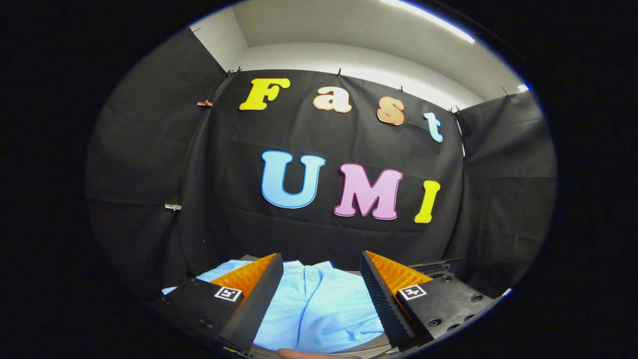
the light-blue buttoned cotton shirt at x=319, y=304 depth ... 22.2 cm
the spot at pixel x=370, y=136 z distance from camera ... 103.4 cm
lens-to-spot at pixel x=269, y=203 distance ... 94.0 cm
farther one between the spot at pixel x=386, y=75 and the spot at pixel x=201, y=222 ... the spot at pixel x=386, y=75
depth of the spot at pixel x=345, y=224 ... 98.8 cm
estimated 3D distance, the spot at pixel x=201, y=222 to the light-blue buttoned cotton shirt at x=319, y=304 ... 102.5 cm
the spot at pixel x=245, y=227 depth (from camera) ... 90.6 cm
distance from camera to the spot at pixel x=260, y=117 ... 96.0 cm
